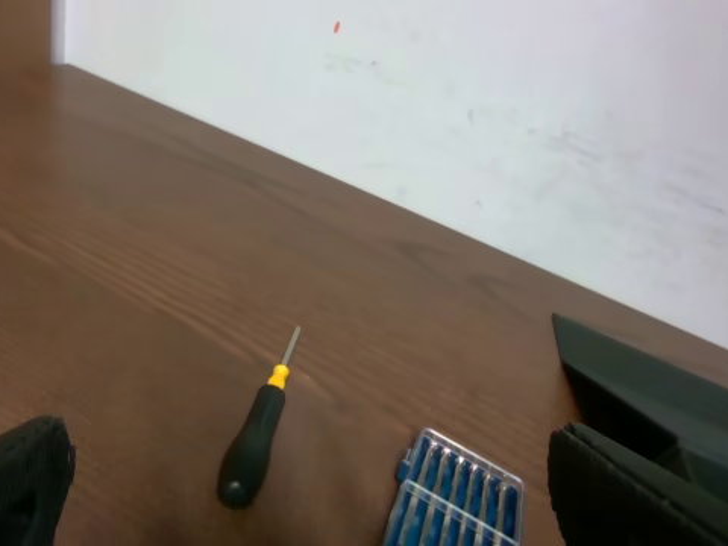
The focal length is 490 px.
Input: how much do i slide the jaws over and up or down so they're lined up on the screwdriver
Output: left 3.5 centimeters; down 12.8 centimeters
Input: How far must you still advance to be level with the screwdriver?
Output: 11.1 centimeters
